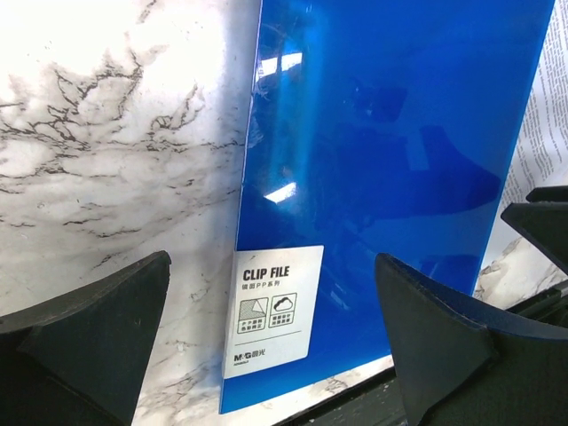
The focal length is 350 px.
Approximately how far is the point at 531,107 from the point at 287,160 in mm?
232

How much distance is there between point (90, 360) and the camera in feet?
0.291

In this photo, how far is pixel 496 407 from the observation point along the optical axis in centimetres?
6.7

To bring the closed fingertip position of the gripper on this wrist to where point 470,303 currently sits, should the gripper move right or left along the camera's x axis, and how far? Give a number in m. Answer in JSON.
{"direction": "right", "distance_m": 0.055}

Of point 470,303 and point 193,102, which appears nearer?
point 470,303

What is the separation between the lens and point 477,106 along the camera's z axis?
0.817 feet

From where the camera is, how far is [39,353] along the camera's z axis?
71 mm

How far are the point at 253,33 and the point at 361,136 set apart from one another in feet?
0.270

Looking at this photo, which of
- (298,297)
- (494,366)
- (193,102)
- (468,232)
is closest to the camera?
(494,366)

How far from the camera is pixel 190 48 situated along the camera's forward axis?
0.149 meters

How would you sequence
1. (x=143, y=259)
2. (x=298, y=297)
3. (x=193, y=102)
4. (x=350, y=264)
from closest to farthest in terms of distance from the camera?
(x=143, y=259), (x=193, y=102), (x=298, y=297), (x=350, y=264)

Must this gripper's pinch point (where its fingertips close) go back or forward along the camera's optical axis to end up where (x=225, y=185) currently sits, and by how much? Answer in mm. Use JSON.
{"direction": "forward", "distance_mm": 24}

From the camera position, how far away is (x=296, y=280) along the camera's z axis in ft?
0.623

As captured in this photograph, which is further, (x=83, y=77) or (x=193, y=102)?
(x=193, y=102)

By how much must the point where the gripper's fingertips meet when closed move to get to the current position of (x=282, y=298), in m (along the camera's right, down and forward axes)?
(0.004, 0.025, 0.039)

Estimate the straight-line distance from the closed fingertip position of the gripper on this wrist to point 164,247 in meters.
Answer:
0.055

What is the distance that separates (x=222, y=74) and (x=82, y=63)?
56 millimetres

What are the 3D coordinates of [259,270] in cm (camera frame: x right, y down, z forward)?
(-1.4, 2.7, 17.5)

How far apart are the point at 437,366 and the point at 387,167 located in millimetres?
150

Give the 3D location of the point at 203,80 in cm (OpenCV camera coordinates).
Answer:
(-3.7, -6.1, 15.5)

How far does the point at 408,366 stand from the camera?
10.9cm

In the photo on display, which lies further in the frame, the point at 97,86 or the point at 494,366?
the point at 97,86

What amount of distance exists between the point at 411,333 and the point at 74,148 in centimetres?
14.2

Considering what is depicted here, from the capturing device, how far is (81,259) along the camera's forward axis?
0.150 m

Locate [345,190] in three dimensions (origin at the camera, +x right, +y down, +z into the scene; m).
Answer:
(0.035, -0.016, 0.208)

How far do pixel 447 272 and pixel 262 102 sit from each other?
0.212 meters

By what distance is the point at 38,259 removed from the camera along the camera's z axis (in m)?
0.142
